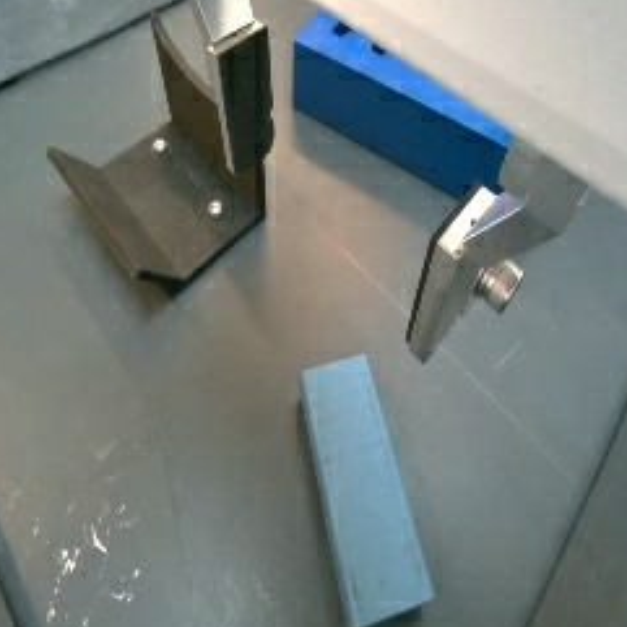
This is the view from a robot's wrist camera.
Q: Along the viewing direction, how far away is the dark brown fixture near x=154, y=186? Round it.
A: In camera coordinates, the dark brown fixture near x=154, y=186 has a depth of 32 centimeters.
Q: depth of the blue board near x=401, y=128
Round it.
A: The depth at the blue board near x=401, y=128 is 33 centimeters.
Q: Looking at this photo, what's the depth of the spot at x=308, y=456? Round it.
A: From the viewpoint of this photo, the spot at x=308, y=456 is 24 centimeters away.
